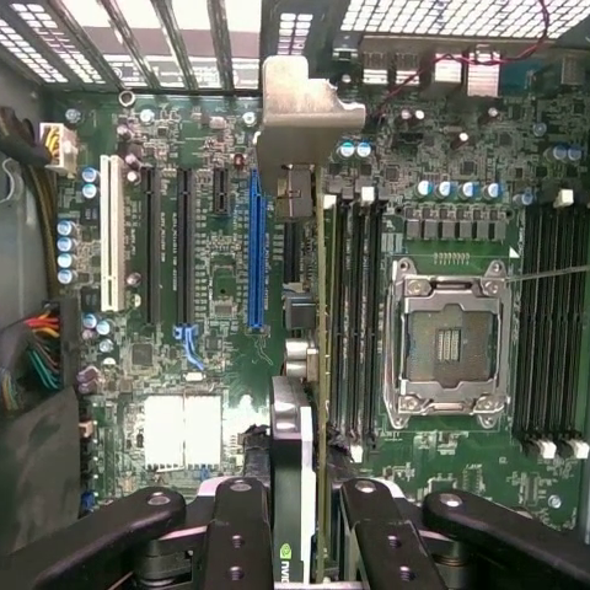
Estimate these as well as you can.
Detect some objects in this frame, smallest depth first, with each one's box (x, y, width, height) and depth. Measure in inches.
- colorful wire bundle: [25, 310, 35, 81], 9.8 in
- colorful wire bundle: [43, 127, 18, 34], 9.8 in
- white expansion slot: [100, 155, 25, 156], 10.6 in
- black memory slot: [140, 167, 21, 157], 10.8 in
- black memory slot: [329, 203, 19, 226], 10.9 in
- black memory slot: [363, 203, 21, 241], 10.9 in
- black memory slot: [176, 168, 18, 158], 11.0 in
- black memory slot: [283, 222, 18, 62], 11.0 in
- black memory slot: [547, 210, 29, 229], 11.1 in
- blue expansion slot: [247, 170, 20, 159], 11.1 in
- black memory slot: [542, 210, 28, 229], 11.1 in
- black memory slot: [345, 204, 20, 234], 11.1 in
- silver CPU socket: [384, 258, 127, 171], 11.4 in
- black memory slot: [532, 208, 22, 230], 11.4 in
- black memory slot: [514, 208, 29, 233], 11.5 in

